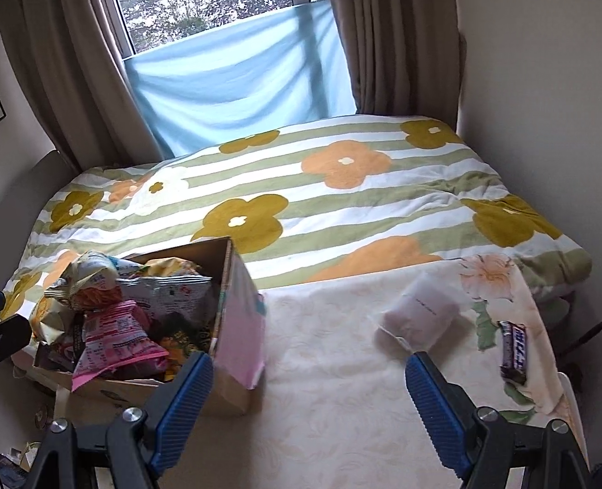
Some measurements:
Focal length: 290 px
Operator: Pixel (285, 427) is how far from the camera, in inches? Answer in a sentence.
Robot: Pixel (285, 427) lies at roughly 9.8 in from the camera.
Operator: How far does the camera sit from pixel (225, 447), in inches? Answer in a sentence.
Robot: Measured from the camera, pixel (225, 447) is 9.5 in away.
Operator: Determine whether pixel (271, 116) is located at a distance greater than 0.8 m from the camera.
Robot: yes
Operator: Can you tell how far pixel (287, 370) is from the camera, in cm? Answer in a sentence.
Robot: Pixel (287, 370) appears at a camera distance of 29.7 cm.
